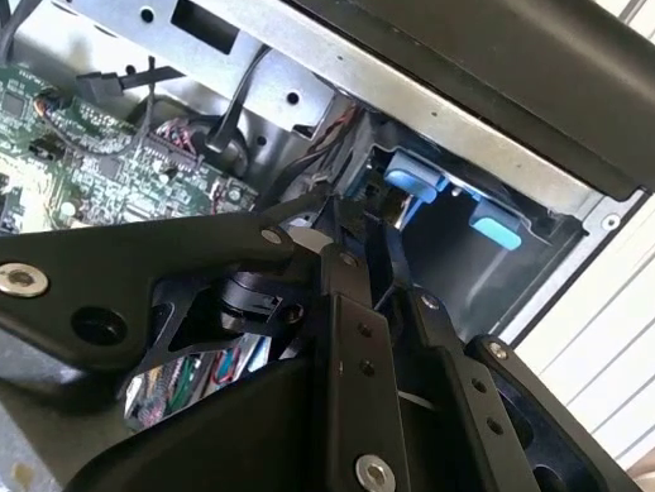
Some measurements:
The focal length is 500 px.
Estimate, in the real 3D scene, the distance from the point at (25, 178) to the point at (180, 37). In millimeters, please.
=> 173 millimetres.
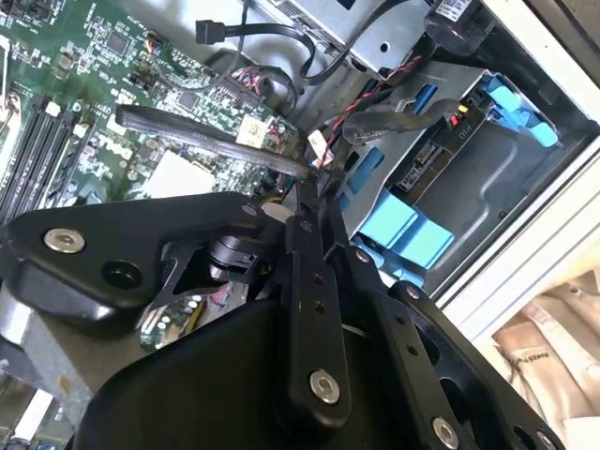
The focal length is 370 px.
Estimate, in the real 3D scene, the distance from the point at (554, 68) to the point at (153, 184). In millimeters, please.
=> 271 millimetres.
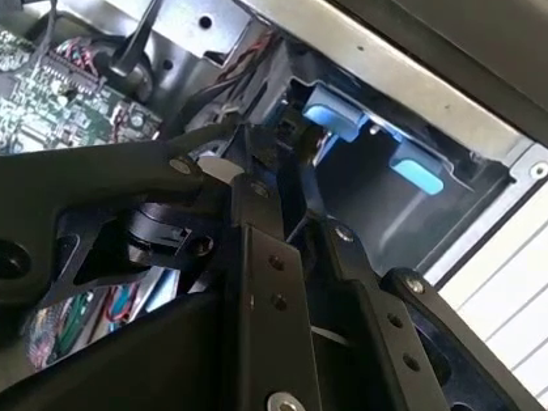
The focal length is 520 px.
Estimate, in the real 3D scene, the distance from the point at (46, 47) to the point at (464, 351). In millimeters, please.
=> 250 millimetres.
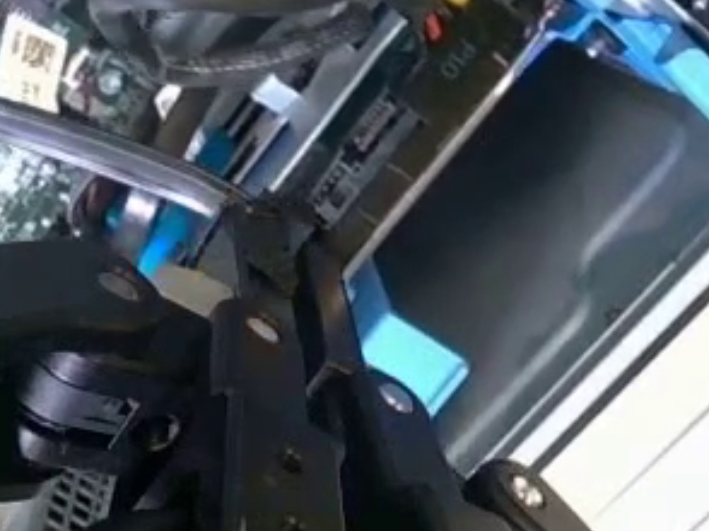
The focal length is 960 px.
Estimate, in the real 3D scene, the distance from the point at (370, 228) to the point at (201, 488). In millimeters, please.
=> 108 millimetres.
